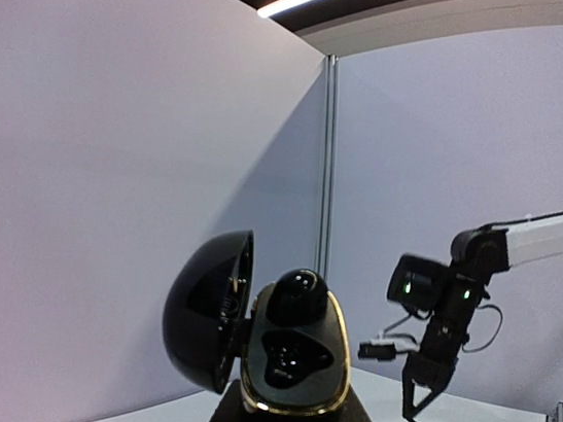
Operator: Depth to point x=483, y=243, please. In mm, please.
Robot: That's 395 millimetres.
Operator: Of point x=191, y=209 and point x=399, y=205, which sits deeper in the scene?
Robot: Point x=399, y=205 lies farther out.
Operator: How far away does point x=177, y=304 sit from the point where this was shot (mm)?
Robot: Roughly 83 millimetres.
Operator: What depth does the camera see point x=298, y=91 at (mm)?
Robot: Somewhere near 953 millimetres.
Operator: the depth at point x=389, y=314 (mm)?
Robot: 905 millimetres.
Operator: How far is point x=399, y=205 to point x=177, y=304 (mm)?
Robot: 890 millimetres or so.
Operator: Are the camera and point x=44, y=93 separated by more than 200 millimetres?
Robot: Yes.
Operator: I want to know how far point x=191, y=209 is from point x=389, y=314. In mm, please.
Robot: 594 millimetres
